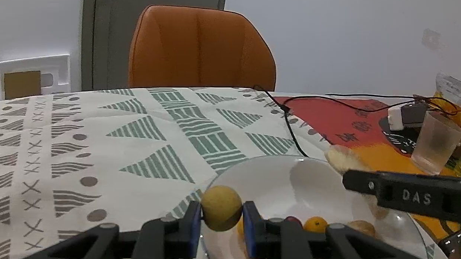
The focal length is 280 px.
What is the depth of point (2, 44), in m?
1.122
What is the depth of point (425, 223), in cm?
27.8
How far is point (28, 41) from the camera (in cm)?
120.4
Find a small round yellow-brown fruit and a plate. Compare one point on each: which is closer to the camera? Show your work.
Small round yellow-brown fruit: at (221, 201), depth ≈ 14.7 cm
Plate: at (303, 188), depth ≈ 27.4 cm
Compare the depths: 14.7 < 27.4
Closer: small round yellow-brown fruit
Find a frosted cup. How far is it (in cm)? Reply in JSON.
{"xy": [440, 136], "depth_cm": 36.8}
